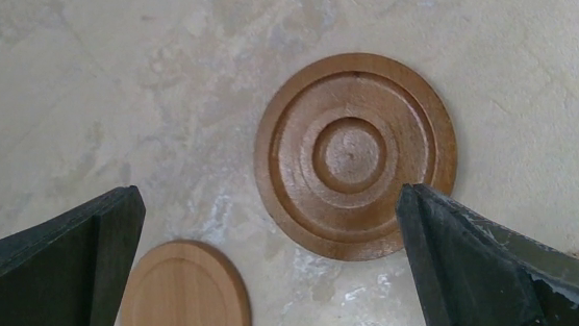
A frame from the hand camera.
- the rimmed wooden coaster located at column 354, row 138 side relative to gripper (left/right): right
